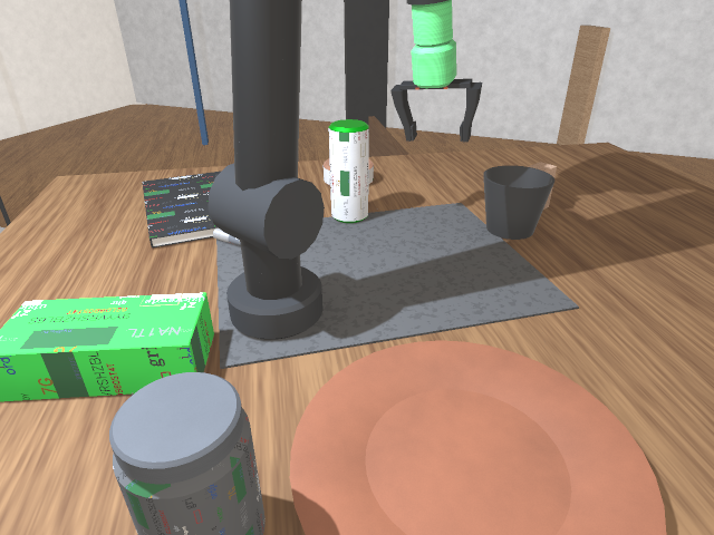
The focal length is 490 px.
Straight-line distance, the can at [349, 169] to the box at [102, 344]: 0.38 m.
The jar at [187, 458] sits 0.23 m from the camera.
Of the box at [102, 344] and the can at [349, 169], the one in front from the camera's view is the box.
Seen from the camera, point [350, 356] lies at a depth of 0.45 m.
